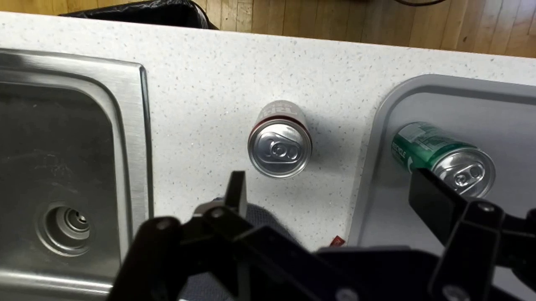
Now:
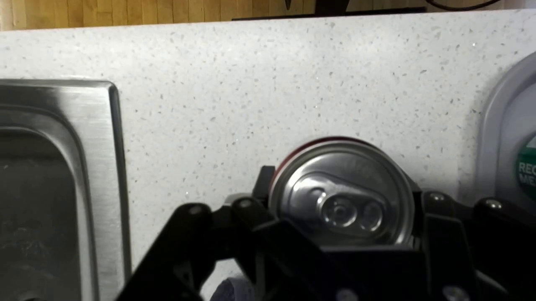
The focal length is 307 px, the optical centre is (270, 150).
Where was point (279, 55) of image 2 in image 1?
[258, 59]
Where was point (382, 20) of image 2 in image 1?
[326, 44]
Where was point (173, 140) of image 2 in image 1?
[184, 108]
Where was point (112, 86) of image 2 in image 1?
[141, 67]
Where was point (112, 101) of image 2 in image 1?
[141, 77]
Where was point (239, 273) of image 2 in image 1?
[223, 195]
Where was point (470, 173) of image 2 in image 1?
[368, 145]
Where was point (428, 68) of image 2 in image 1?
[351, 78]
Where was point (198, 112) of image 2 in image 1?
[202, 91]
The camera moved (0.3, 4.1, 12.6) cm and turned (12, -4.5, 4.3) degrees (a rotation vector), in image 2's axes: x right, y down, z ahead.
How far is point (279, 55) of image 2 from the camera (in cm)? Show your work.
Match in image 1: (258, 59)
Lens distortion: small
With the camera's turn undone = (258, 59) rotated by (-12, 4.5, -4.3) degrees = (278, 126)
Shift in y = 126 - 55 = 71 px
Pixels from centre = 126 - 150 = -24 px
Depth = (focal length · move down - pixels from centre · move ahead) / shift = (307 · 4.1 - (-24) · 12.6) / 71 = (1258.7 - (-302.4)) / 71 = 1561.1 / 71 = 22.0 cm
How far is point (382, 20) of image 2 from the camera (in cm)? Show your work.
Match in image 1: (326, 44)
Lens distortion: small
With the camera's turn undone = (326, 44) rotated by (-12, 4.5, -4.3) degrees = (342, 106)
Shift in y = 106 - 20 = 86 px
Pixels from centre = 106 - 150 = -44 px
Depth = (focal length · move down - pixels from centre · move ahead) / shift = (307 · 4.1 - (-44) · 12.6) / 86 = (1258.7 - (-554.4)) / 86 = 1813.1 / 86 = 21.1 cm
